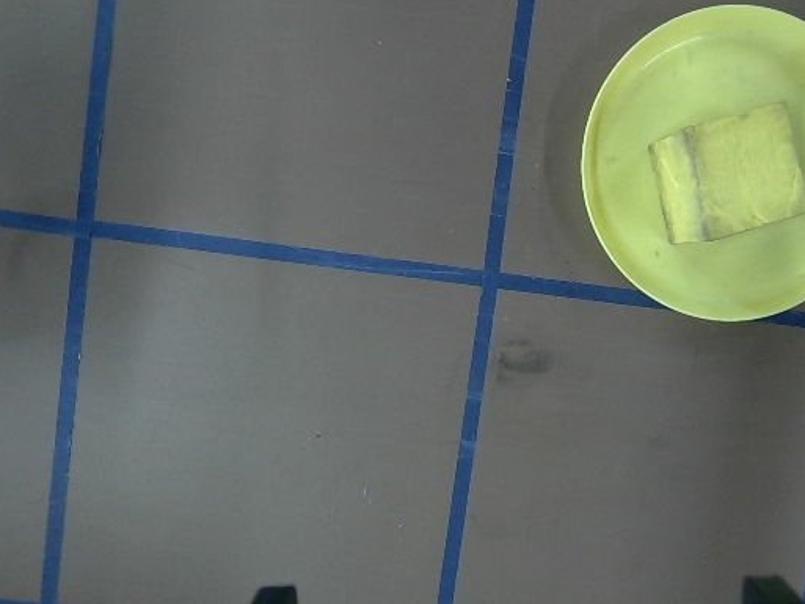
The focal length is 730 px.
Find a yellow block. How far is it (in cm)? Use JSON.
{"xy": [727, 171], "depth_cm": 38.3}
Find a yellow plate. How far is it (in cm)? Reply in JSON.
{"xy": [716, 61], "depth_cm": 43.6}
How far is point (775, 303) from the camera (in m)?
0.438
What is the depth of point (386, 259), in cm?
43.9
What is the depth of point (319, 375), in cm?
44.3
